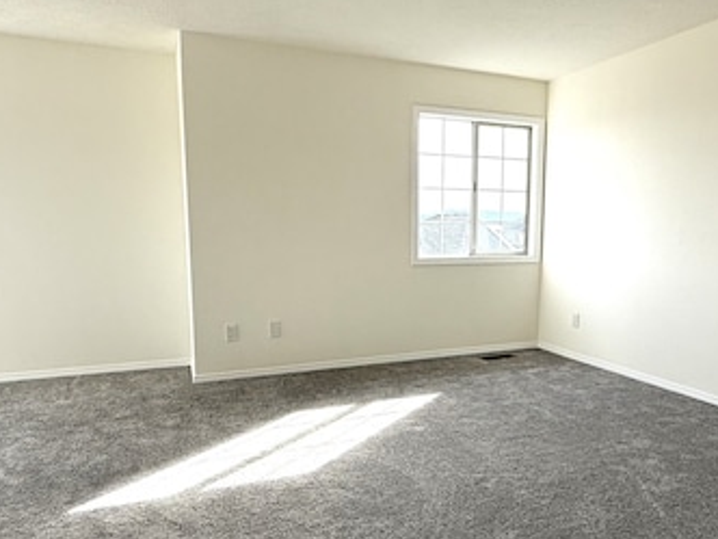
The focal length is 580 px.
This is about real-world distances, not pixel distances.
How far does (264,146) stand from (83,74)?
1.45 m

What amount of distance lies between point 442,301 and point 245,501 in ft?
9.60

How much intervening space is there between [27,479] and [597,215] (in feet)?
13.9

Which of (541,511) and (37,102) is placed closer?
(541,511)

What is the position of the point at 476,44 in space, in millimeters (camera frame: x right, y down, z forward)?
(886, -1637, 4266)

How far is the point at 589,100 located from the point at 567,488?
11.2 feet

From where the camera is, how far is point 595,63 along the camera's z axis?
465cm

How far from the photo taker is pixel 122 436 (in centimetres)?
342

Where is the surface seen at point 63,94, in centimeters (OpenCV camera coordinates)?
(-215, -128, 464)

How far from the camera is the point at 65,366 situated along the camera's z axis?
4.77 meters

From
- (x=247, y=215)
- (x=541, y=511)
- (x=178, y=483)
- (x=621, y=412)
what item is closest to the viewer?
(x=541, y=511)

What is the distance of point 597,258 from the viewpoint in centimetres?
466

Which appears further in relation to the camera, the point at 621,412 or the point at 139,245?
the point at 139,245

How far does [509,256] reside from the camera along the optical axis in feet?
17.5

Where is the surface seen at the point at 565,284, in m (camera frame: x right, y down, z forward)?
(1.88, 0.14, 5.06)

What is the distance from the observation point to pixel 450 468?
2.82 meters

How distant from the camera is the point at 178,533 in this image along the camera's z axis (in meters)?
2.34

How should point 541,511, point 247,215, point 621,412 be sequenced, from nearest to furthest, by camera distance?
point 541,511 → point 621,412 → point 247,215

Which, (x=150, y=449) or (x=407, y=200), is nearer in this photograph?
(x=150, y=449)

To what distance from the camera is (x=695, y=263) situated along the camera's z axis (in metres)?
3.75

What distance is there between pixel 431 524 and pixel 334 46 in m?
3.50

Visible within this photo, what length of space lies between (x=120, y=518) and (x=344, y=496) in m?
0.93

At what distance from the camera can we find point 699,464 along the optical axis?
8.93ft
